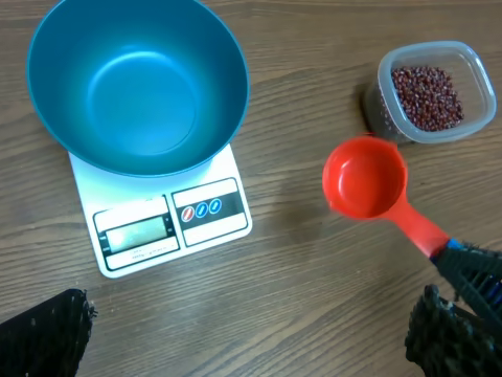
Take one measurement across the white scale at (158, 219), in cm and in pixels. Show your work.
Real size ≈ 15.1 cm
Opposite edges: (86, 218), (239, 176)
Size in pixels = √((239 − 86)² + (218 − 176)²) = 159 px
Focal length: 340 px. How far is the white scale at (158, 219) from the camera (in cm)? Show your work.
Distance = focal length × real size ÷ size in pixels = 340 × 15.1 ÷ 159 = 32.3 cm
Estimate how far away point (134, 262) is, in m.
0.32
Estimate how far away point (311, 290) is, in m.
0.38
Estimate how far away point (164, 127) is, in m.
0.34
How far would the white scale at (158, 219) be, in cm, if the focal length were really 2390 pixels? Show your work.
Distance = focal length × real size ÷ size in pixels = 2390 × 15.1 ÷ 159 = 227.0 cm
